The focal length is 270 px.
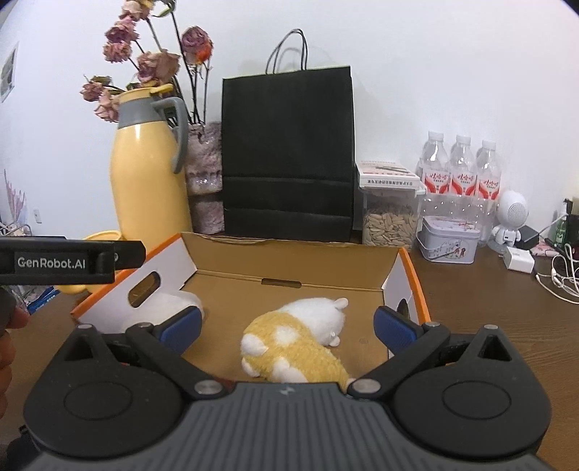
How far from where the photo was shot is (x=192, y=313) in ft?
0.389

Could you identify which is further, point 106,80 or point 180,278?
point 106,80

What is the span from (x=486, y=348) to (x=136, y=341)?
0.119 m

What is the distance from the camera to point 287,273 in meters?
0.385

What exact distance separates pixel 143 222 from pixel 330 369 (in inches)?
14.58

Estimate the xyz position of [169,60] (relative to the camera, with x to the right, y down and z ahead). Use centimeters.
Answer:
(-21.5, -32.7, 36.9)

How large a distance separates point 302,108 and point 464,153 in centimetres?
33.5

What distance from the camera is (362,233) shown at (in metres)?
0.491

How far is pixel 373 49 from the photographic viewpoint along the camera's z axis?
432mm

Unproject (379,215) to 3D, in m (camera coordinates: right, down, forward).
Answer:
(0.158, -0.047, 0.452)

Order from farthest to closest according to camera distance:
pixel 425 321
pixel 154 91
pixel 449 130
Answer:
1. pixel 449 130
2. pixel 154 91
3. pixel 425 321

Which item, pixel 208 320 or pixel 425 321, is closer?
pixel 425 321

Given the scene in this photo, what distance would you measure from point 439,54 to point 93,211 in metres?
1.178

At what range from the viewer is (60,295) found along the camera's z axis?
350 millimetres

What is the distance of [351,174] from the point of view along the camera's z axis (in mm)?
441

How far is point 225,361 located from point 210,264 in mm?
186

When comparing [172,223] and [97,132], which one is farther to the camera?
[97,132]

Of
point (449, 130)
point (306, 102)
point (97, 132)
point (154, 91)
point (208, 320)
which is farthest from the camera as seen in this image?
point (97, 132)

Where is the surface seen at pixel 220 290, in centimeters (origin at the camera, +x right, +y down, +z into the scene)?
(-9.8, 6.9, 37.7)

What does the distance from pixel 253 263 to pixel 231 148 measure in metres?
0.241

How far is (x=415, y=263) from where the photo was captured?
1.431 ft

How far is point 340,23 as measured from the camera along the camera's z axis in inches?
16.61

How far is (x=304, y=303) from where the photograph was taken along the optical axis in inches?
10.42
